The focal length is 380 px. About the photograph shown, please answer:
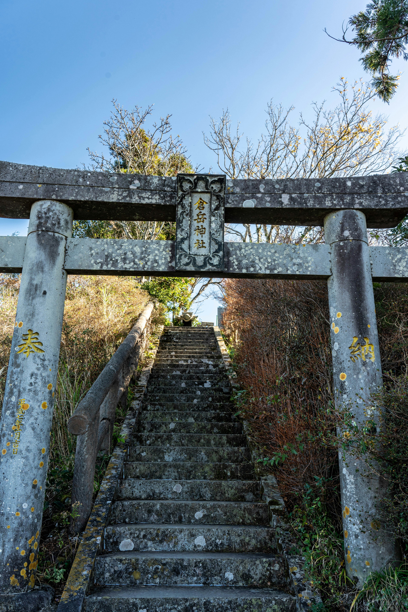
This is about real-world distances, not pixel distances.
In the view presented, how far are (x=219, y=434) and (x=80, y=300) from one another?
5309 millimetres

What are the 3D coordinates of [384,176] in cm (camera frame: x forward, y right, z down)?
(396, 190, -136)

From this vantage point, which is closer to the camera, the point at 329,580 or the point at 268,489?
the point at 329,580

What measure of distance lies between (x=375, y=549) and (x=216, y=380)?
4325mm

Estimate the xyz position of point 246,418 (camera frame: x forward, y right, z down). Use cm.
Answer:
(565, 63, 169)

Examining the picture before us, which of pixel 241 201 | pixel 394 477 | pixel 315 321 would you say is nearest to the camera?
pixel 394 477

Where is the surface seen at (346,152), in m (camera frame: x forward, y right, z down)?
(11.65, 4.39, -4.75)

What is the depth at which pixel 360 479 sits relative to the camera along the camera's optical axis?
339 cm

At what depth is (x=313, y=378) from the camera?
5.07 metres

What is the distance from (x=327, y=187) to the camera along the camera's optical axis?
3.96 meters

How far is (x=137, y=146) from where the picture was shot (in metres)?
14.7

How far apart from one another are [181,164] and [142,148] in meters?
1.92

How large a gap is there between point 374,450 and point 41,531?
11.0 ft

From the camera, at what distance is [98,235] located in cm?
1590

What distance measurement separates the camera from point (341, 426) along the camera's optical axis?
11.2 ft

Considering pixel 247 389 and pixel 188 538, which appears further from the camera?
pixel 247 389

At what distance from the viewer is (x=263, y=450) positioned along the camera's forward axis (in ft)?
15.8

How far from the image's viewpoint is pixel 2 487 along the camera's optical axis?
328 centimetres

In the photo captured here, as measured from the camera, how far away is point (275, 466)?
4.61 m

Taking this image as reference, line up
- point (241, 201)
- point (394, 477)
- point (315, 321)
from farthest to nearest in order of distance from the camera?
point (315, 321), point (241, 201), point (394, 477)

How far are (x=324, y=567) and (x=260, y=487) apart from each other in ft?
3.88

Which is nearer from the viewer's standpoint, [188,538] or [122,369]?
[188,538]

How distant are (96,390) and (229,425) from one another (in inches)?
89.9
